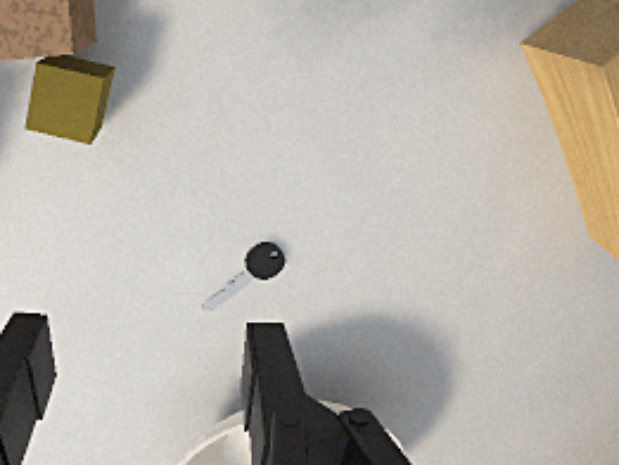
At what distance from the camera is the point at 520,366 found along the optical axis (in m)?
0.330

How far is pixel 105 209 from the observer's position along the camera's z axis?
0.765 ft

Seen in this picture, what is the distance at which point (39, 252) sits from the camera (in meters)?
0.236

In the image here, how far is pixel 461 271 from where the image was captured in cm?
28.6

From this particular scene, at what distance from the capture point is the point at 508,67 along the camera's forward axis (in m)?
0.241
